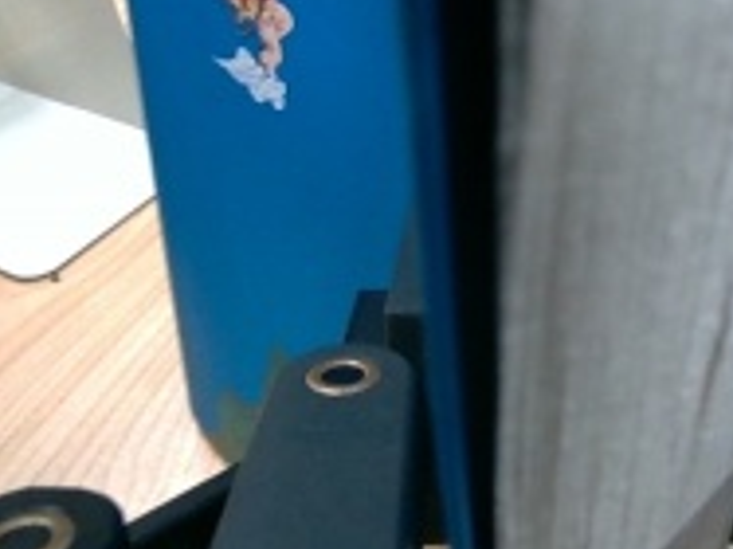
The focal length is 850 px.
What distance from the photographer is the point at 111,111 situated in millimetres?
363

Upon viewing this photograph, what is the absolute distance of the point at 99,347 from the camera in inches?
10.83

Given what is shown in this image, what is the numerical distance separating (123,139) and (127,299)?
0.092m

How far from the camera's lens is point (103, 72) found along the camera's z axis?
13.76 inches

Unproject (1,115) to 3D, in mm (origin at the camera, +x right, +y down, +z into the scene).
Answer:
(-147, -66, 378)

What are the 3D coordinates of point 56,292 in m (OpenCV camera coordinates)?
(-0.098, 0.006, 0.296)

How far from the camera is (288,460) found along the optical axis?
66 mm

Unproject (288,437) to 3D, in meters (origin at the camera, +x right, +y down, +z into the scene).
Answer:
(-0.006, 0.013, 0.069)

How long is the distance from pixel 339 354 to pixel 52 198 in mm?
276

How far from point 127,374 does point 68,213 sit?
0.086 m

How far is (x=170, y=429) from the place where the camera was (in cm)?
24.8

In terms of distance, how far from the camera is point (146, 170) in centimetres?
33.8

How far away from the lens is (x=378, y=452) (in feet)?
0.216

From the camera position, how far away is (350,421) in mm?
70

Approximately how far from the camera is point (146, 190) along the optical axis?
0.329 m
